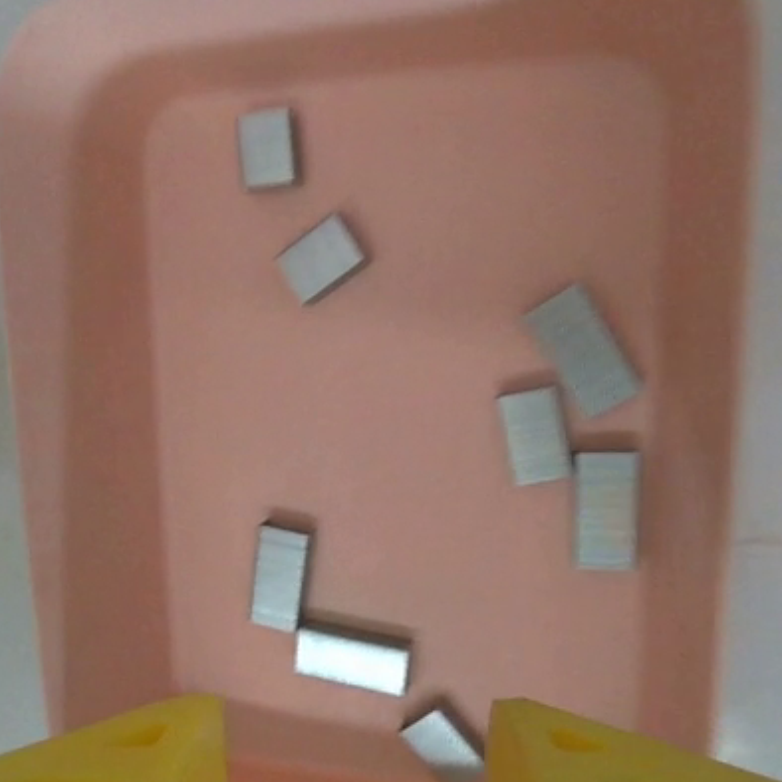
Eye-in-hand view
**Question:** How much does the wrist need to advance for the fingertips to be even with the salmon-pink rectangular plastic tray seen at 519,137? Tell me briefly.
**Answer:** About 10.4 cm.

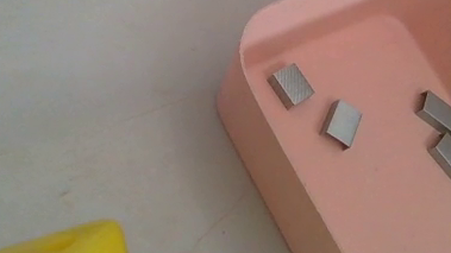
**Question:** How much does the wrist need to advance for the fingertips to be even with the pink tray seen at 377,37? Tell me briefly.
**Answer:** About 14.7 cm.

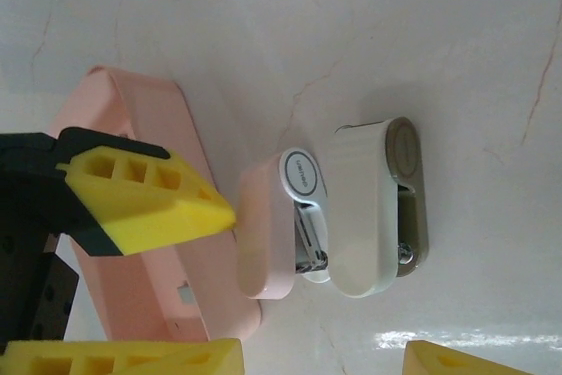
**Question:** How much does the wrist need to advance for the fingertips to be even with the round label seen at 301,171? Tell me briefly.
**Answer:** About 10.4 cm.

